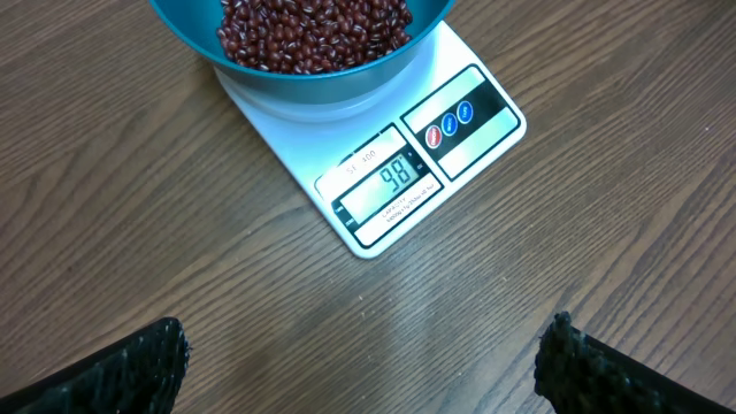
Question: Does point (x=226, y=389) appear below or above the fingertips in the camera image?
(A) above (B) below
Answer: B

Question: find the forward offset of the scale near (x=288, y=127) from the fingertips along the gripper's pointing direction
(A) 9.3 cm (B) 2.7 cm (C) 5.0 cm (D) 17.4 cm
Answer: D

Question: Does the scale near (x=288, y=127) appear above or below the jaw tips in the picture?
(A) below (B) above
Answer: B

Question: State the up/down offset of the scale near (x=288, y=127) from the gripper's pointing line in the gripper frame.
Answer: Up by 1.2 cm.

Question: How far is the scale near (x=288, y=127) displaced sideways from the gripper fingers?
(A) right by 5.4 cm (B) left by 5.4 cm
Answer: B

